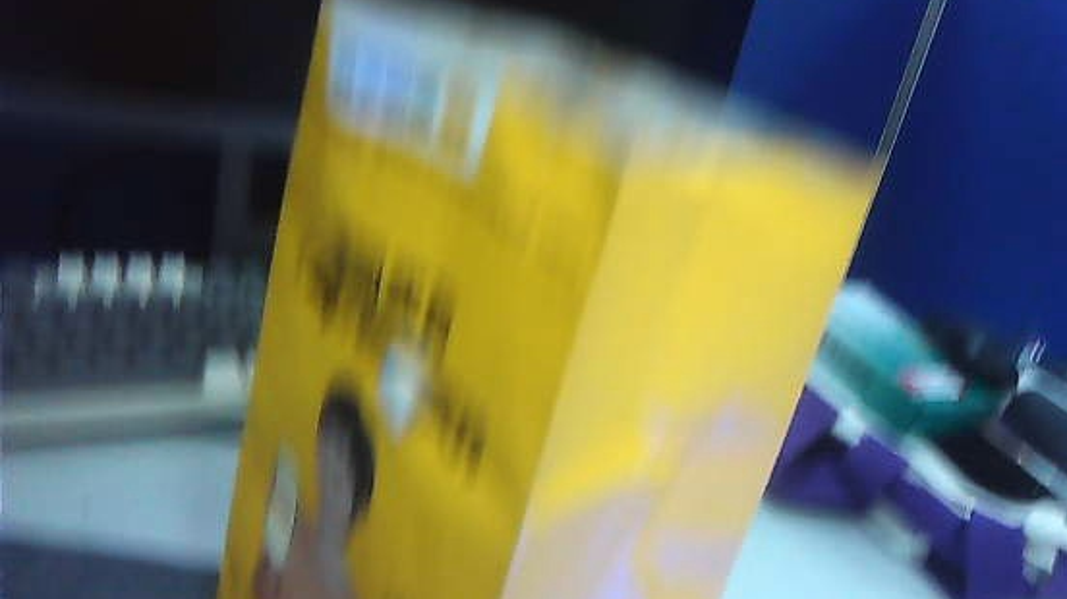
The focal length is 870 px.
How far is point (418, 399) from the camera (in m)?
0.214
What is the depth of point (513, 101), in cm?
18.4
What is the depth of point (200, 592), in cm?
38.9
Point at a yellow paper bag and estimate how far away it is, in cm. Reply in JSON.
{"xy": [563, 431], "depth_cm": 18.5}
